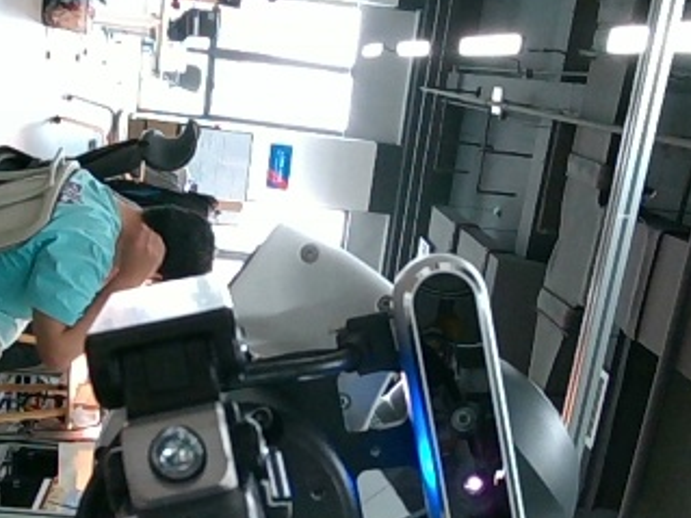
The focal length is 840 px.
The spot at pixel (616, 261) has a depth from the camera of 147 centimeters.
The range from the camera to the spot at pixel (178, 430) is 12 centimeters.
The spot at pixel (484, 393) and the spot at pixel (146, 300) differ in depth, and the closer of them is the spot at pixel (146, 300).
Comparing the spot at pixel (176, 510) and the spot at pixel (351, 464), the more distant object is the spot at pixel (351, 464).
